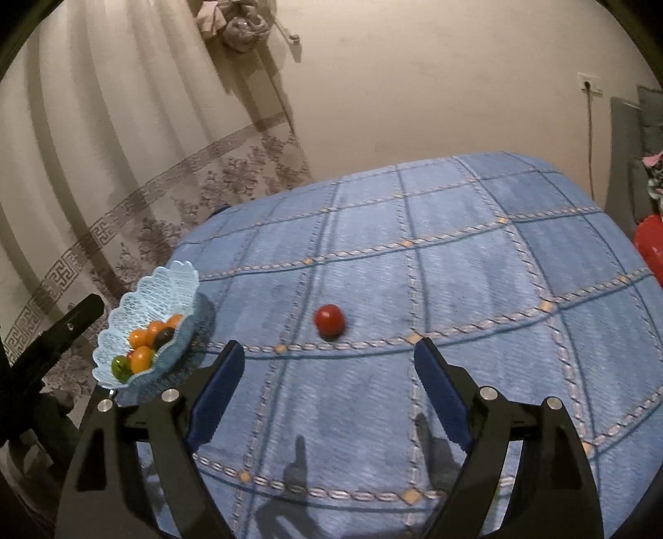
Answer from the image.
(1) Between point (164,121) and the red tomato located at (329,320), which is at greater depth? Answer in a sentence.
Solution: From the camera's viewpoint, the farther of point (164,121) and the red tomato located at (329,320) is point (164,121).
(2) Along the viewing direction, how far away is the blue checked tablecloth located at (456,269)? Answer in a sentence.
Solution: The camera sees the blue checked tablecloth located at (456,269) at a depth of 24.0cm.
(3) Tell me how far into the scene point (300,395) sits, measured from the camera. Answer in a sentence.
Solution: The camera is separated from point (300,395) by 19.7cm.
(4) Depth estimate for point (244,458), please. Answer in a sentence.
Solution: Seen from the camera, point (244,458) lies at a depth of 16.1cm.
